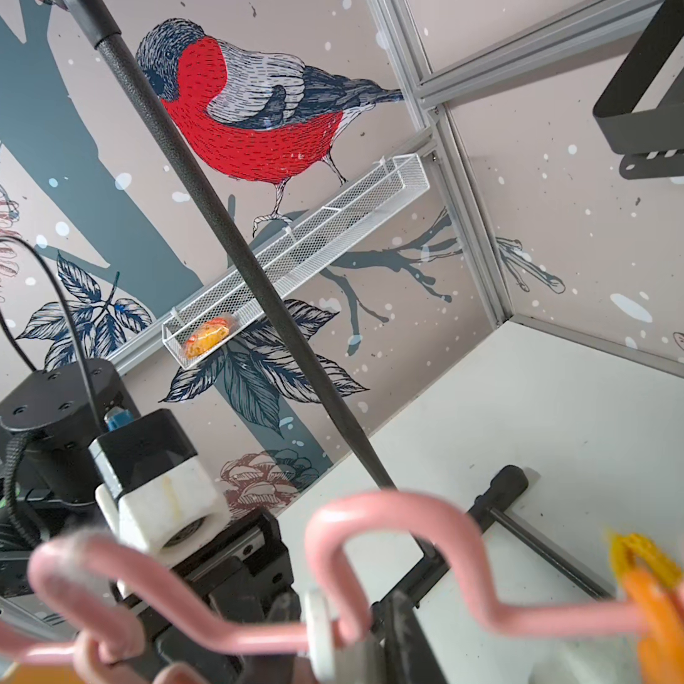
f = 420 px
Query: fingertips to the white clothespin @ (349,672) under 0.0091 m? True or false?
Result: false
